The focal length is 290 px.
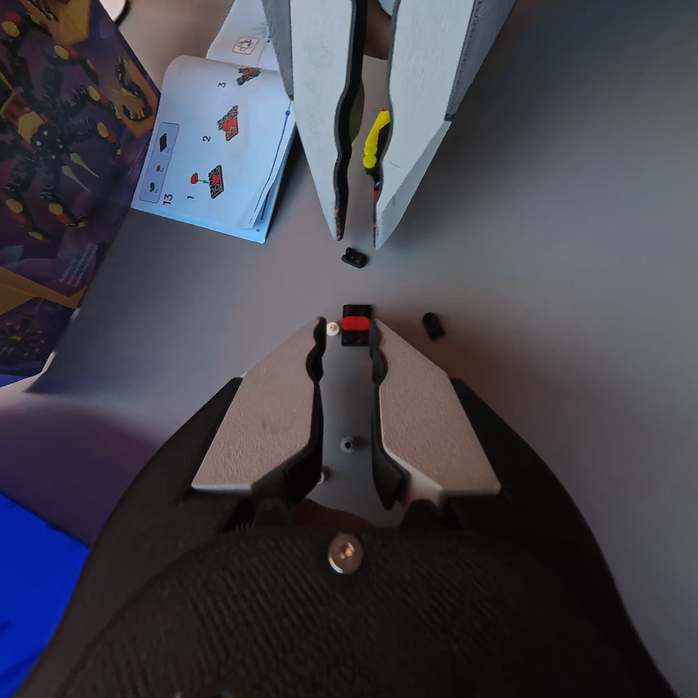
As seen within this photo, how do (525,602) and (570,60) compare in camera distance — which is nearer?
(525,602)

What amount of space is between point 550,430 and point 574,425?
0.012 m

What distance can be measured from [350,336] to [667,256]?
180 millimetres

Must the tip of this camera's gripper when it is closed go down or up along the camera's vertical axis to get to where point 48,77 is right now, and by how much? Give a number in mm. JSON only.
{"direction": "up", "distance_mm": 118}

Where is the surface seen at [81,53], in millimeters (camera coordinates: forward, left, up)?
(153, 140, 155)

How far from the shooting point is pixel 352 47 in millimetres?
112

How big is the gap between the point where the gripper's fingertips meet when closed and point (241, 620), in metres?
0.123

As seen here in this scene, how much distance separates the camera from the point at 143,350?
17.8cm

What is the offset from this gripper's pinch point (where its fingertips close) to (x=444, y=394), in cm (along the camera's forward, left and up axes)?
(-6.4, -2.9, -2.9)

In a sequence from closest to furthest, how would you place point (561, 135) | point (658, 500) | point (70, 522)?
point (658, 500) → point (70, 522) → point (561, 135)

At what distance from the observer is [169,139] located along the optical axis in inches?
7.73

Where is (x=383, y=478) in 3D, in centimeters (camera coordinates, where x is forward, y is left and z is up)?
(7.4, -0.9, -3.3)

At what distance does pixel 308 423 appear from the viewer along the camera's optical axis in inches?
3.09

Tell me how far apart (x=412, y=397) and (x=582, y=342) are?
0.418 ft

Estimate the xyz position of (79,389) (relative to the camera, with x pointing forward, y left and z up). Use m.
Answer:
(0.176, 0.162, -0.024)

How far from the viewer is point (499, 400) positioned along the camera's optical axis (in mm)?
154

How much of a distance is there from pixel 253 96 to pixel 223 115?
0.023 meters

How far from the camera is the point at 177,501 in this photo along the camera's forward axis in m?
0.061

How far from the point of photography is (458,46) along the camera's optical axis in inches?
3.99

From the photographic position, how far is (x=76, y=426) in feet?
0.562

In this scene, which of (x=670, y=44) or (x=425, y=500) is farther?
(x=670, y=44)

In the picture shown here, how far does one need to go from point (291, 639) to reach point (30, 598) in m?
0.147

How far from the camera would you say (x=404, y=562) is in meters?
0.049

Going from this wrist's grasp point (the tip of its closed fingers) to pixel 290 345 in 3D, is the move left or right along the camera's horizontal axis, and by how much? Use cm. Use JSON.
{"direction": "left", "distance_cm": 2.2}

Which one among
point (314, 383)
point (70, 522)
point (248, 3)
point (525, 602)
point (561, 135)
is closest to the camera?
point (525, 602)

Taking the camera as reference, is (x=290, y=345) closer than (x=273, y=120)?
Yes

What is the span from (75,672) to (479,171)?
243 millimetres
